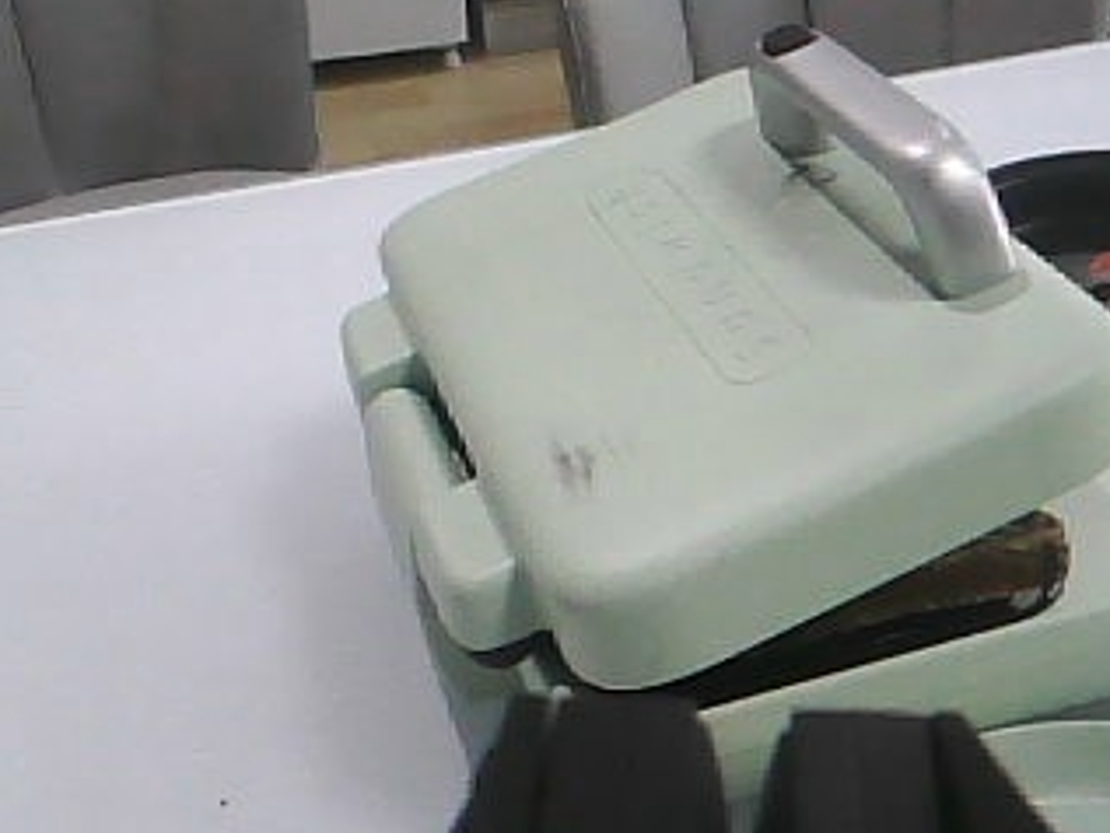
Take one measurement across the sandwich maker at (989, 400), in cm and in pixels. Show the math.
Real size: about 17.5 cm
Opposite edges: (901, 90), (1076, 703)
Apparent size = sqrt((1076 - 901)^2 + (703 - 90)^2) = 637 px
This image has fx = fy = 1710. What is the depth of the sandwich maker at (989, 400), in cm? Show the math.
Depth = focal length * real size / apparent size = 1710 * 17.5 / 637 = 47.0 cm
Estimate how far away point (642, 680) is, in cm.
41.4
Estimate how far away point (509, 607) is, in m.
0.433
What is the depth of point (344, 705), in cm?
52.2
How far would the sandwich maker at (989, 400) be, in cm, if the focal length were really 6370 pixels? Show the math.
Depth = focal length * real size / apparent size = 6370 * 17.5 / 637 = 175.0 cm
